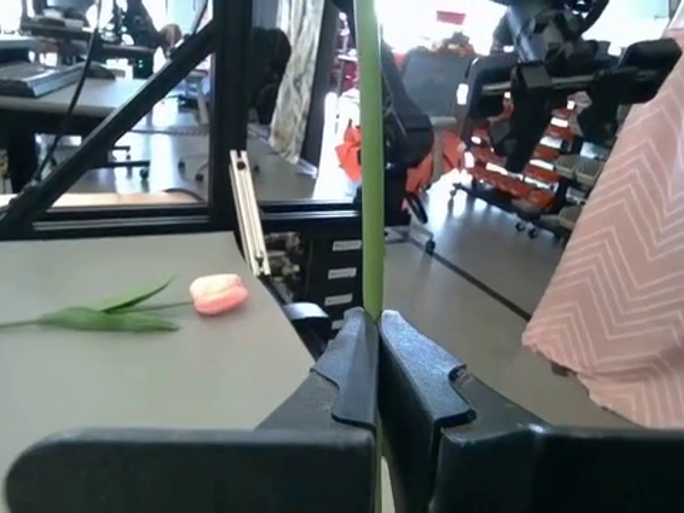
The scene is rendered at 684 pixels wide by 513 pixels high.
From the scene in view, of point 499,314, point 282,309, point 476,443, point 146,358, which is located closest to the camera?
point 476,443

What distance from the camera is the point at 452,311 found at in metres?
2.241

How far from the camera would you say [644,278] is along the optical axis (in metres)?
1.670

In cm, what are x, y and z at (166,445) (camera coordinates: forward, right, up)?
(3.4, -1.3, -1.4)

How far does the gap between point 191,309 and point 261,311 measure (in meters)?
0.060

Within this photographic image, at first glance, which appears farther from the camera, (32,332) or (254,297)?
(254,297)

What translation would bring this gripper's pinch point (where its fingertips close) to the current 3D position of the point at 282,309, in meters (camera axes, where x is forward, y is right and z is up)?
(0.307, -0.061, -0.028)

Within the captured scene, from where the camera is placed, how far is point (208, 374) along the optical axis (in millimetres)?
324

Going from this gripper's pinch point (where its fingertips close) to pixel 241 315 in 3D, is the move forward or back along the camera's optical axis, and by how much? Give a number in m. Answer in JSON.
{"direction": "forward", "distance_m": 0.288}

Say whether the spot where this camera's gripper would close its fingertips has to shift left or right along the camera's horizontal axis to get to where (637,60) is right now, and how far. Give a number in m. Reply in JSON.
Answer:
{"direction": "right", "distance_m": 0.268}

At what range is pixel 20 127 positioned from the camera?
845 millimetres

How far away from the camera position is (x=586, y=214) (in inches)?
72.88

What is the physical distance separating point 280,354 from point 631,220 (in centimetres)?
176.1

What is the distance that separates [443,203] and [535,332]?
1.989 metres

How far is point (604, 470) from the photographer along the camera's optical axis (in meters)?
0.035

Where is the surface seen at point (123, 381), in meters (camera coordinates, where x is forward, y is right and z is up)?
(0.306, -0.148, -0.084)

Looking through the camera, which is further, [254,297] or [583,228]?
[583,228]

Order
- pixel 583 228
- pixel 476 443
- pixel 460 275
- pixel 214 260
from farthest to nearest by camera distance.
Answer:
pixel 460 275 > pixel 583 228 > pixel 214 260 > pixel 476 443

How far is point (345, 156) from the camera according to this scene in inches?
108.33

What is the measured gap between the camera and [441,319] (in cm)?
215.5

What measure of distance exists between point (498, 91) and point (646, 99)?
0.489 feet

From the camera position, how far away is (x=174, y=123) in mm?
3599

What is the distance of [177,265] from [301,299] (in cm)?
23.3

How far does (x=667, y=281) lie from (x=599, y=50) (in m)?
1.463

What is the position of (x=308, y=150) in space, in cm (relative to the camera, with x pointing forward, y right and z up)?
(376.8, -27.6, 86.5)

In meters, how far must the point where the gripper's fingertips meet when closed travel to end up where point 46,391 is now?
0.272

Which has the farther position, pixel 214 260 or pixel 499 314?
pixel 499 314
